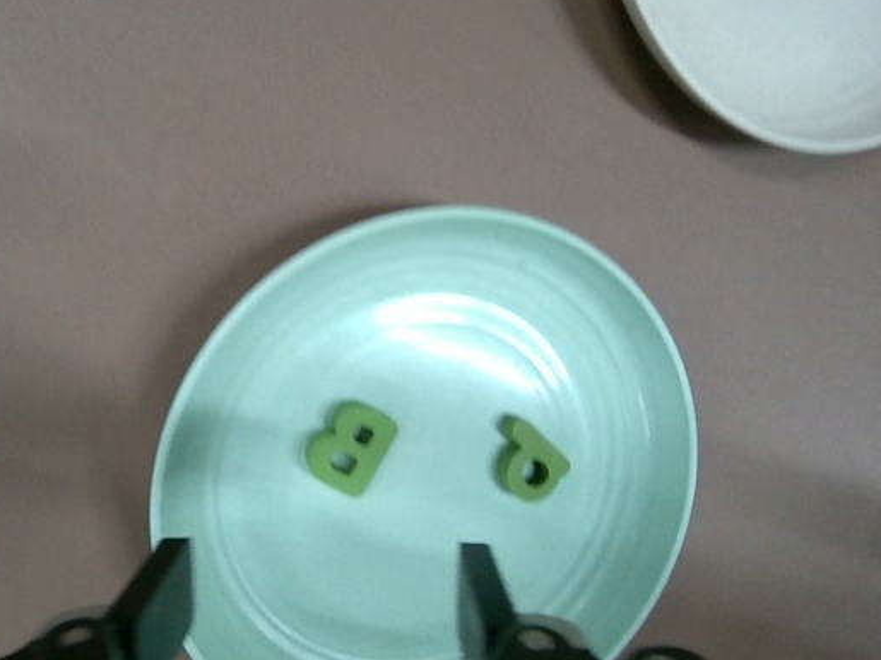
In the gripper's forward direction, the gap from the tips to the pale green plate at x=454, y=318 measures 7.8 cm.
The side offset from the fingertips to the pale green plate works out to 4.1 cm to the right.
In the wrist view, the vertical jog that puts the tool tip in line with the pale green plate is 6.3 cm up.
